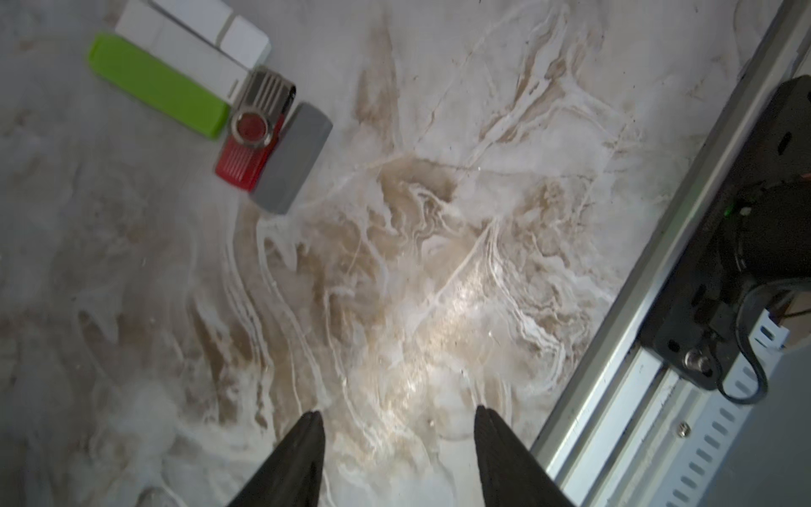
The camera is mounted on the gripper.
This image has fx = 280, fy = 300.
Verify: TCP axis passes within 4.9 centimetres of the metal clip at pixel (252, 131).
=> no
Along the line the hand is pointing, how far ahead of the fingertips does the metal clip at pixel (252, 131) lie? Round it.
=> 8 centimetres
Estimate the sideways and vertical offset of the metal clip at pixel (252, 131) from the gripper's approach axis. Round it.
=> left 7 centimetres, then up 8 centimetres
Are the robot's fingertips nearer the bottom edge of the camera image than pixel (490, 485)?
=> no
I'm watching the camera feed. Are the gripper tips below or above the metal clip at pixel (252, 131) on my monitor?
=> below
